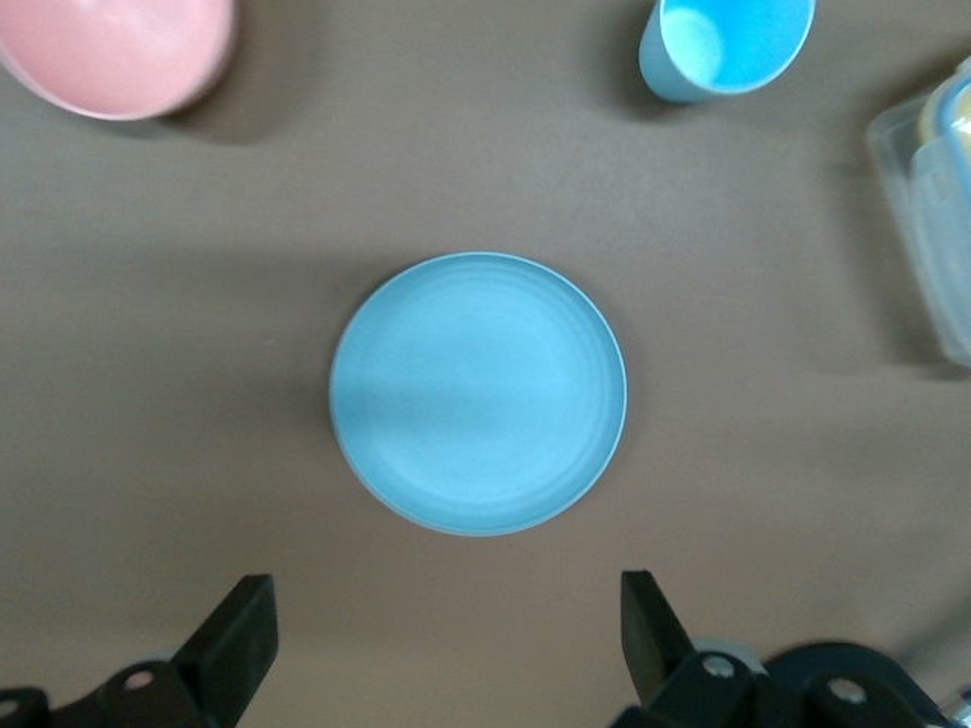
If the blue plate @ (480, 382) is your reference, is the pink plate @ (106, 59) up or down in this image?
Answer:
Up.
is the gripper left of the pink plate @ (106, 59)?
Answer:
Nope.
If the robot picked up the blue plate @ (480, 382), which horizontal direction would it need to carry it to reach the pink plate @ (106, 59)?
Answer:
Left.
